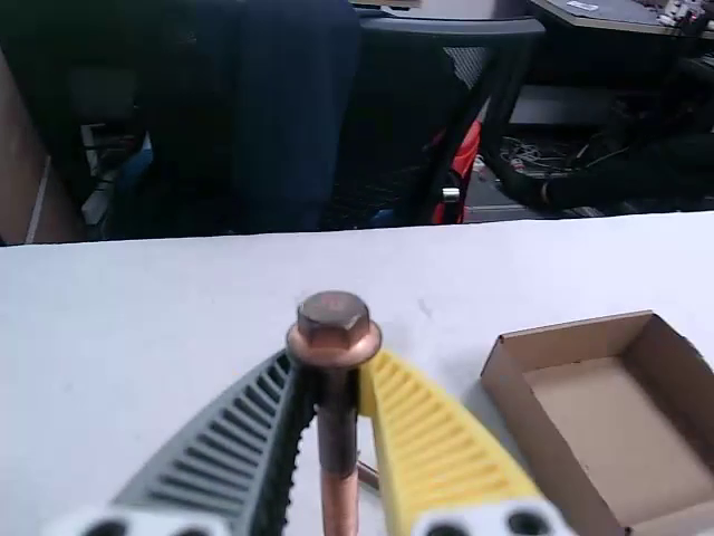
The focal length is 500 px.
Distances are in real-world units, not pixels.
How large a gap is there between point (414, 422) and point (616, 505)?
0.33 meters

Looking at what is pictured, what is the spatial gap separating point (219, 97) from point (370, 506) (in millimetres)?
419

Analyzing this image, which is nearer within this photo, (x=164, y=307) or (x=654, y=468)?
(x=654, y=468)

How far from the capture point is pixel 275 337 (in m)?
0.44

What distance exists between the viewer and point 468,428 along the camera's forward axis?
93 mm

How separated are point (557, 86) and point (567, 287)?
1968mm

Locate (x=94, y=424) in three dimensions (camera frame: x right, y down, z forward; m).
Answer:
(-0.184, 0.109, 0.351)

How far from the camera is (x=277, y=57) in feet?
1.57

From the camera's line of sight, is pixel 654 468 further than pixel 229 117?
No

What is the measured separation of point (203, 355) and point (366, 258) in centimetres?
21.4

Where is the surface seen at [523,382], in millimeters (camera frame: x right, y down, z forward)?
(119, 82, 364)

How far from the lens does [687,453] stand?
38.9cm

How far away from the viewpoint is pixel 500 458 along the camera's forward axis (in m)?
0.09

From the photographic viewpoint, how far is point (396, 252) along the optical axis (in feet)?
1.88

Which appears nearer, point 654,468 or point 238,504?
point 238,504

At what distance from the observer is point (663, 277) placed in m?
0.60

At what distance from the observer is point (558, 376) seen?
440 millimetres

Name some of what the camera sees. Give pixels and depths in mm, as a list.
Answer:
- copper bolt (333, 331): 107 mm
